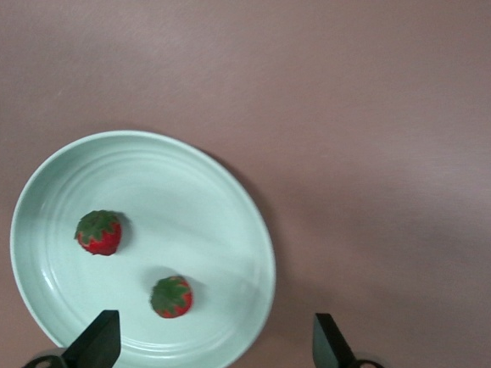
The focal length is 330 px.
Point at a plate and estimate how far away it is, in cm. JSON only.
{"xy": [219, 211], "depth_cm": 24.3}
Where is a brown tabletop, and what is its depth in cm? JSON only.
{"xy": [371, 126], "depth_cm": 22.4}
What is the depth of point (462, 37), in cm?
20.6
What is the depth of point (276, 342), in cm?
27.2
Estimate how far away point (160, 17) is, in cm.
22.1
